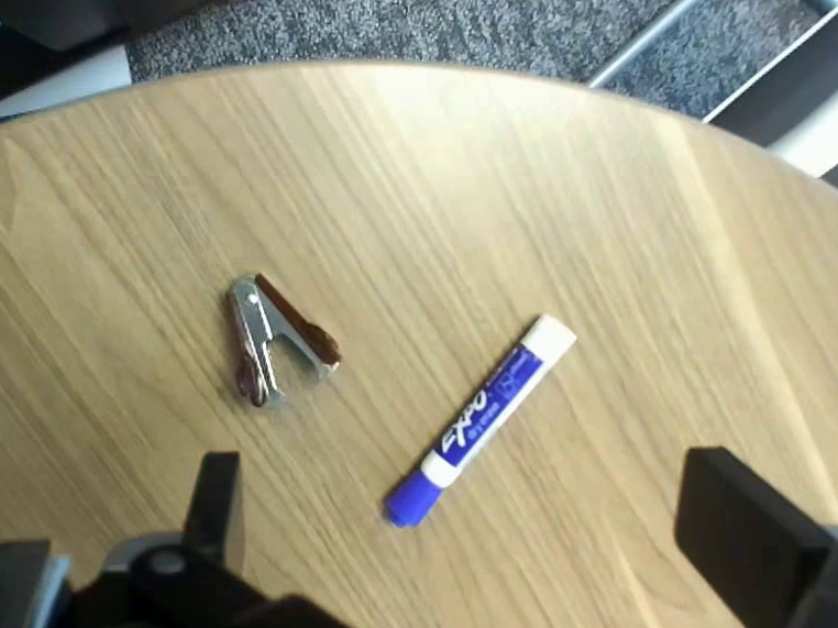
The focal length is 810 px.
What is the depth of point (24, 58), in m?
1.020
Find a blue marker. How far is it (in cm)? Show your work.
Pixel: (548, 339)
Edges: (391, 522), (561, 324)
Size in pixels = sqrt((561 - 391)**2 + (522 - 324)**2) = 261 px
Real size ~ 13.0 cm
Depth = focal length * real size / size in pixels = 810 * 13.0 / 261 = 40.3 cm
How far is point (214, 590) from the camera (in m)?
0.108
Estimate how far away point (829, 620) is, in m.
0.094
